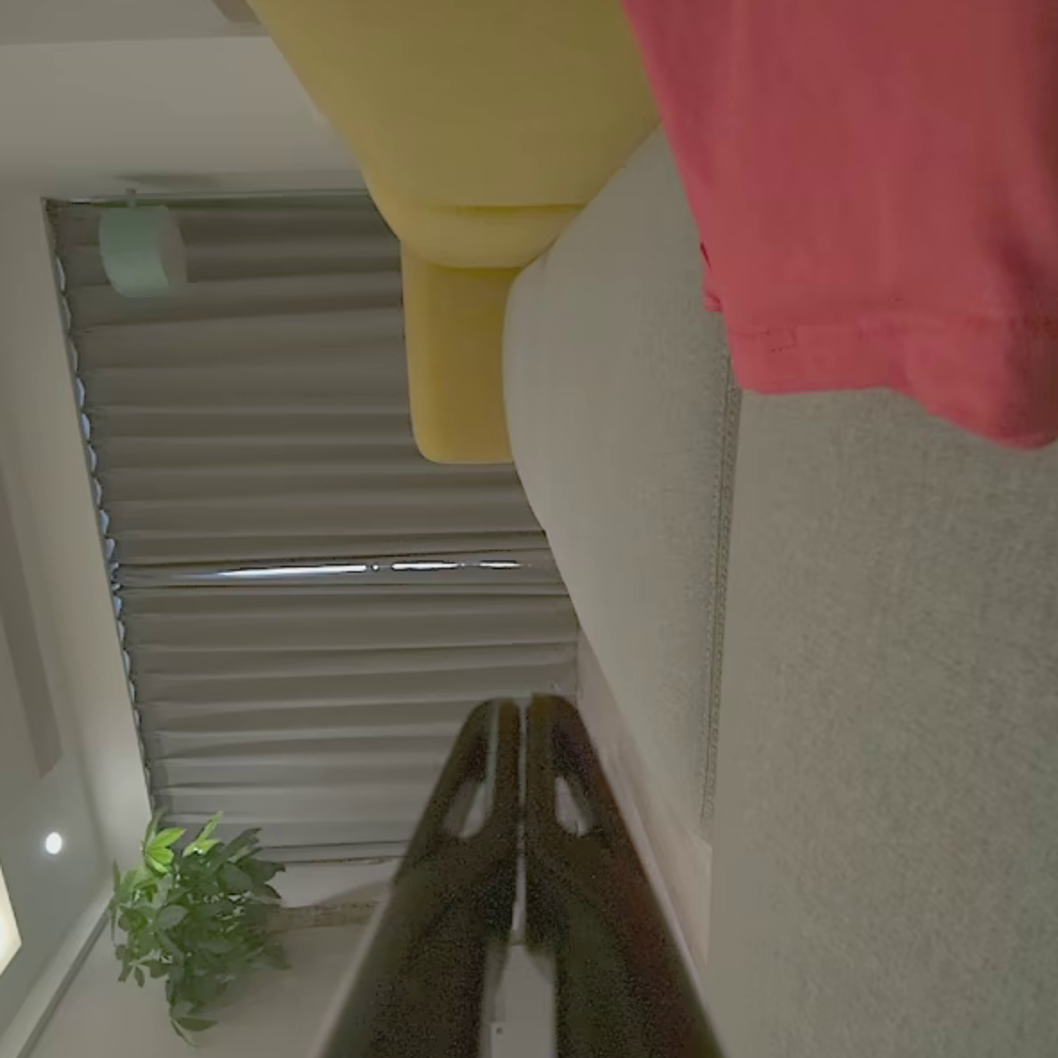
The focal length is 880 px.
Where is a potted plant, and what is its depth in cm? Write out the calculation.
Location: (190, 912)
Edge pixels: (120, 971), (264, 859)
Span in pixels = sqrt((264 - 120)^2 + (971 - 859)^2) = 182 px
Real span: about 73.4 cm
Depth = focal length * real span / span in pixels = 880 * 73.4 / 182 = 354.9 cm
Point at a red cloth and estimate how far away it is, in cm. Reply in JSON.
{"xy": [865, 61], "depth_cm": 14.8}
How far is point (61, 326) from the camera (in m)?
3.381
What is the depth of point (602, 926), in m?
0.071
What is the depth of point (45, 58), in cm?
159.0
